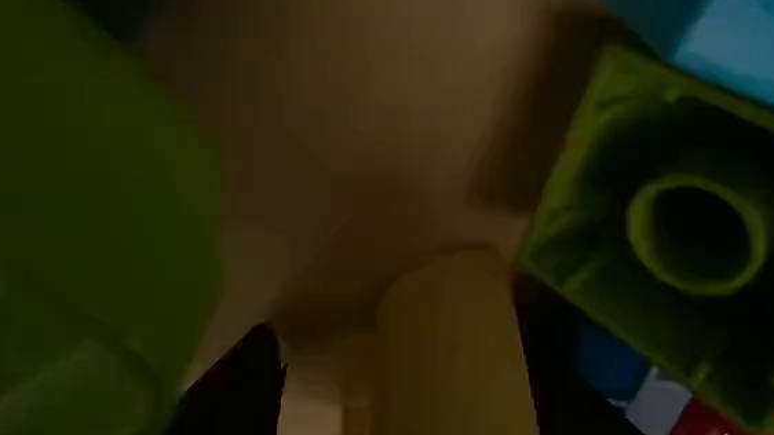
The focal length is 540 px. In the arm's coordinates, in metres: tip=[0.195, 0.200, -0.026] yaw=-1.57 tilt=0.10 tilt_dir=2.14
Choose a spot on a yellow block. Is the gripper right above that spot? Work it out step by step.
Yellow block: pixel (456, 370)
Where the gripper would land: (389, 348)
Error right in the image ≈ 0.010 m
Error up in the image ≈ 0.020 m, ignoring height (the point only appears below the landing spot because of the viewpoint)
Image right, in the arm's axes = (cos(yaw), sin(yaw)) = (cos(-1.57), sin(-1.57)) = (0.001, -1.000)
Image up, in the arm's axes = (-sin(yaw), cos(yaw)) = (1.000, 0.001)
Move = error right × image right + error up × image up = 0.010 × (0.001, -1.000) + 0.020 × (1.000, 0.001) = (0.020, -0.010) m
Target = tip + move = (0.195, 0.200) + (0.020, -0.010) = (0.215, 0.190) m
Distance to move = √(0.020² + (-0.010)²) = 0.022 m
Lined up (within 0.02 m)? 0.022 ≥ 0.02, so no
